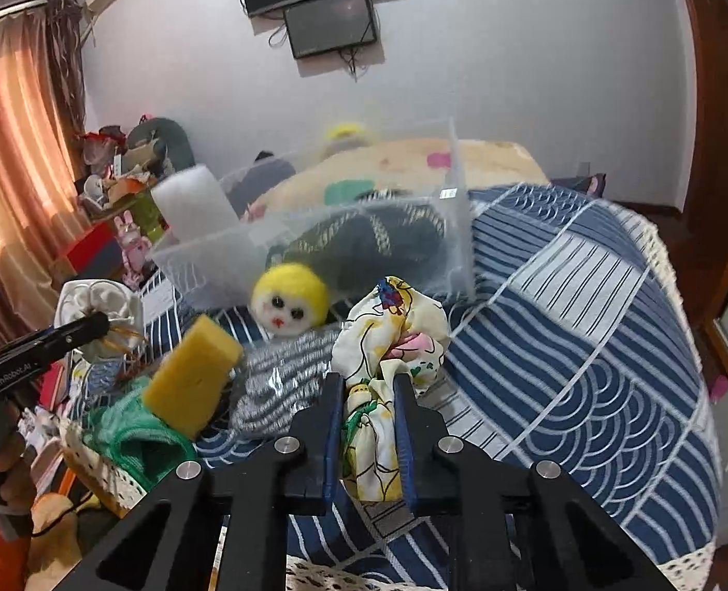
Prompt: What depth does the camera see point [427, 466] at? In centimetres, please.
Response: 6.9 centimetres.

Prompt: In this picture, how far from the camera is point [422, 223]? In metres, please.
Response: 0.162 metres.

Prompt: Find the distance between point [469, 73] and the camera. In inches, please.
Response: 46.6 inches.

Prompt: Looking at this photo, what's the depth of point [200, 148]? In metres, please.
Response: 1.543 metres.

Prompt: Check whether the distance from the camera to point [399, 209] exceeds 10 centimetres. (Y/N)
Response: Y.

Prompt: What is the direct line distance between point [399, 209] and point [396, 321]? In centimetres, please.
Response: 6.2 centimetres.

